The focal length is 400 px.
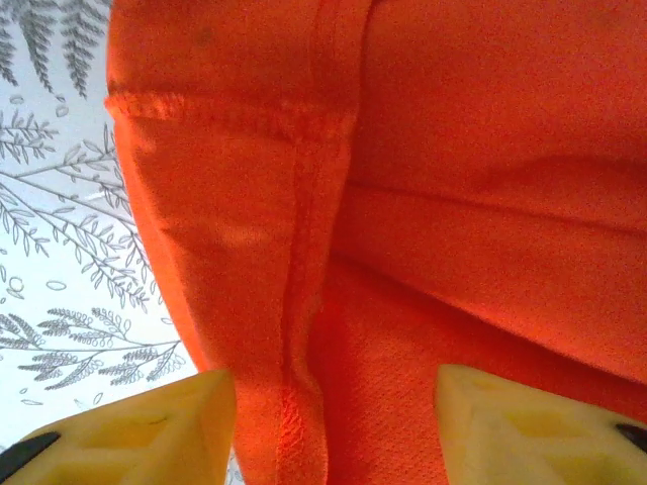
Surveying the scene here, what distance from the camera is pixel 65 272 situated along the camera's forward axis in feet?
0.515

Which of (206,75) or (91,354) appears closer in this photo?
(206,75)

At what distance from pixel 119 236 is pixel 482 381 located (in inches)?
5.44

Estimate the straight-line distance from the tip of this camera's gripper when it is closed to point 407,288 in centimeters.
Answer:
4.6

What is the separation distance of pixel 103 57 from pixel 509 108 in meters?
0.139

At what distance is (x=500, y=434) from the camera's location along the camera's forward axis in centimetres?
6.1

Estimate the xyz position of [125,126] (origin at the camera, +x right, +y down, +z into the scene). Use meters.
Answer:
(-0.062, -0.036, 0.120)

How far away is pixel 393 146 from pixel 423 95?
0.017 metres

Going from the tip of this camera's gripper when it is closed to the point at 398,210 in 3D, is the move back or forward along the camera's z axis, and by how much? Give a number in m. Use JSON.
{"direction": "forward", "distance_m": 0.035}

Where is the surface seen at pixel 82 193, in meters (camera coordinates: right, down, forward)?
(-0.094, -0.019, 0.150)

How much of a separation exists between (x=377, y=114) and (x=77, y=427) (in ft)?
0.348

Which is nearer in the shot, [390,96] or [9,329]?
[390,96]

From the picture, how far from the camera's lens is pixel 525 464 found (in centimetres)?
5.4

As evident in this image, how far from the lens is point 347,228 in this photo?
130 mm

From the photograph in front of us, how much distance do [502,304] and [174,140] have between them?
0.112m

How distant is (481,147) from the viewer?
0.119 metres

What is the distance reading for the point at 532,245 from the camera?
122mm

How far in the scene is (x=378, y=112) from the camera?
12.0 centimetres

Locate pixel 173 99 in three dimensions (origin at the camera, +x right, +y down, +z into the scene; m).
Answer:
(-0.046, -0.043, 0.117)

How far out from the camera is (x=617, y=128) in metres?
0.114

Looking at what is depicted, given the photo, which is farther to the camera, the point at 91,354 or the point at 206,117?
the point at 91,354

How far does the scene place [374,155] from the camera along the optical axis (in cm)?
12.5

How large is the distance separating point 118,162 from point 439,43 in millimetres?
110

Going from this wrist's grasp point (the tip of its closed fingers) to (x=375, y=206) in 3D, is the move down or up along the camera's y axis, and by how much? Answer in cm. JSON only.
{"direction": "up", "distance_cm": 4.6}

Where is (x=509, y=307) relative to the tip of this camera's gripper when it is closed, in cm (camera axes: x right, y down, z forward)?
(5.5, -1.4, 2.8)
